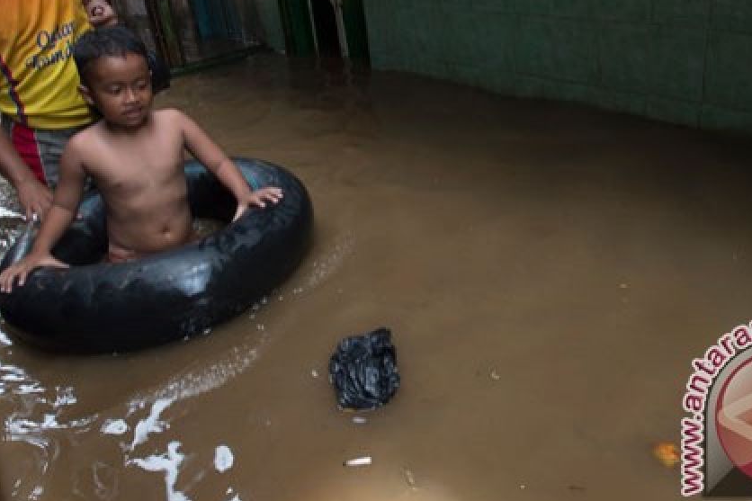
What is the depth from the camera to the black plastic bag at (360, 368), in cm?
208.0
